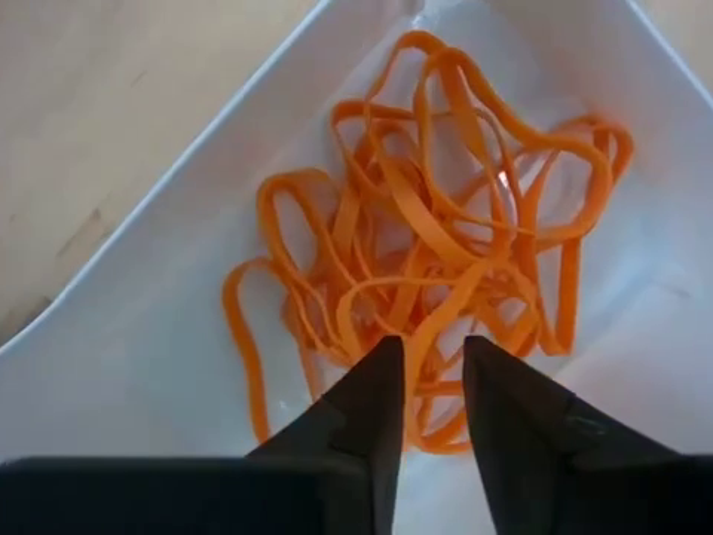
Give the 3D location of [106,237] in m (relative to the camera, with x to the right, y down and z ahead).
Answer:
(-0.086, -0.010, 0.171)

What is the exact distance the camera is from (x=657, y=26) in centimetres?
14.9

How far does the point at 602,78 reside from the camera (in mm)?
151

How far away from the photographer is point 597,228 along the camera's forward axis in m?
0.160

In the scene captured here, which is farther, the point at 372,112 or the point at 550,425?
the point at 372,112

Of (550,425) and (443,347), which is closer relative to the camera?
(550,425)

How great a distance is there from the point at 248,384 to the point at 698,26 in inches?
7.59

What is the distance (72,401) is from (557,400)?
0.174 m

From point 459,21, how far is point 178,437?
0.569 feet

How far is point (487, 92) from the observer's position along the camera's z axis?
14.2 centimetres

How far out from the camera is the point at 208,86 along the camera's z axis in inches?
6.28

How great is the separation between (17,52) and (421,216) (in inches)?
5.47

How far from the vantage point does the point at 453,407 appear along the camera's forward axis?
163 millimetres

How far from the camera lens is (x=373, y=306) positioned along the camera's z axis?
14.9cm

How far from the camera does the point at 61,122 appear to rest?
0.538 ft

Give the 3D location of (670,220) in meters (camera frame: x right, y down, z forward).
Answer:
(0.110, -0.016, 0.160)
